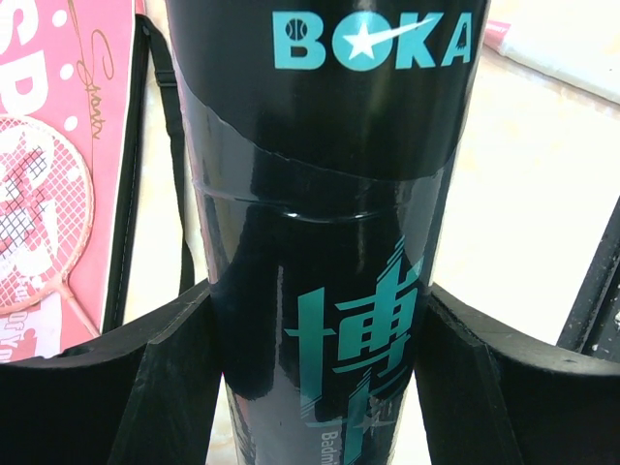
Question: Which is closer: the surface at <123, 370>, the surface at <573, 144>?
1) the surface at <573, 144>
2) the surface at <123, 370>
Answer: 2

Question: What's the length of the vector from the surface at <402, 379> to the surface at <123, 370>?
1) 0.113m
2) 0.054m
3) 0.037m
4) 0.078m
Answer: 4

Question: What distance separates the surface at <402, 379> from the camera?
1) 0.112m
2) 0.061m
Answer: 1

